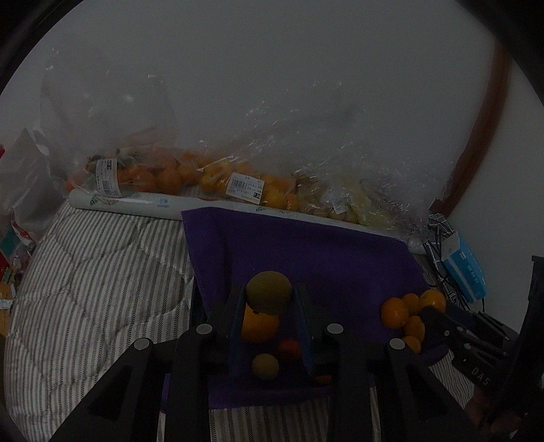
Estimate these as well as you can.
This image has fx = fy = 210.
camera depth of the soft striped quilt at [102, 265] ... 18.6 centimetres.
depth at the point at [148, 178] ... 26.3 centimetres.
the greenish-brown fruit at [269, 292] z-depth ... 11.1 centimetres.
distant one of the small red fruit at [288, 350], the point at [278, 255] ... The point at [278, 255].
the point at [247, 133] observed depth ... 29.1 centimetres.
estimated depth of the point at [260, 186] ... 30.6 centimetres.
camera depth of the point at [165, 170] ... 28.3 centimetres.
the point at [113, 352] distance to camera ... 13.2 centimetres.
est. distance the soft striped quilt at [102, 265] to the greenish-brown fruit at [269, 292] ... 20.9 centimetres.
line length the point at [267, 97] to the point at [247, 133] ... 6.5 centimetres.
